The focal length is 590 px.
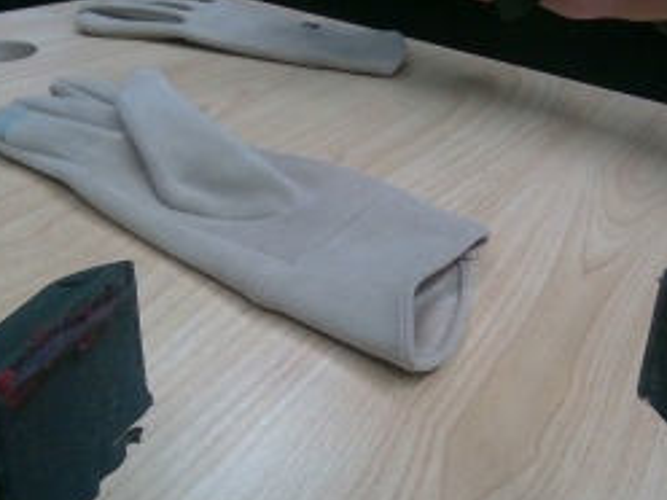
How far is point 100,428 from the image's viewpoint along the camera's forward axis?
0.080 meters

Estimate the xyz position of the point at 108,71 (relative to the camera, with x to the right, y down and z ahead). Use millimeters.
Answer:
(-143, -114, 377)

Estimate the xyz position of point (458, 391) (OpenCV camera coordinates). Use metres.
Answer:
(0.037, 0.042, 0.172)

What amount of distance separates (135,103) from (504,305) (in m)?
0.175

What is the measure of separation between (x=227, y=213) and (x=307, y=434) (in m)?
0.112

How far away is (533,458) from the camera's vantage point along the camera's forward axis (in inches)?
6.06

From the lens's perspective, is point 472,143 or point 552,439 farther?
point 472,143

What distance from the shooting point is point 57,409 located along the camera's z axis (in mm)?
70

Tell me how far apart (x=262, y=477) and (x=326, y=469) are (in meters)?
0.016

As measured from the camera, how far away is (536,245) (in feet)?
0.793

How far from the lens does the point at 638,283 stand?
0.734 feet

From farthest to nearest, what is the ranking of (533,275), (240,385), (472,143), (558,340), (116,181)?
1. (472,143)
2. (116,181)
3. (533,275)
4. (558,340)
5. (240,385)

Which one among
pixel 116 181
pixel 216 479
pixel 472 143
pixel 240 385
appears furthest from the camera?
pixel 472 143

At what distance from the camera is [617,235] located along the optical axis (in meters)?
0.253

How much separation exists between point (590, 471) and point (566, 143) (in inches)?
8.90

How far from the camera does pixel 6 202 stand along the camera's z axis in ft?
0.787

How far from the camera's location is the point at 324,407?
0.164m

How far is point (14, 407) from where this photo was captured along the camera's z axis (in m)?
0.062

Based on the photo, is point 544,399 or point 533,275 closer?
point 544,399

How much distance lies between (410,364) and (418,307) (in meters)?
0.035

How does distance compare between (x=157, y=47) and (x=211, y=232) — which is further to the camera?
(x=157, y=47)

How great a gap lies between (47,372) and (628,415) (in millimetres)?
160

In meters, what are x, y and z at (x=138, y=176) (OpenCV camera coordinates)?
(-0.084, -0.032, 0.254)
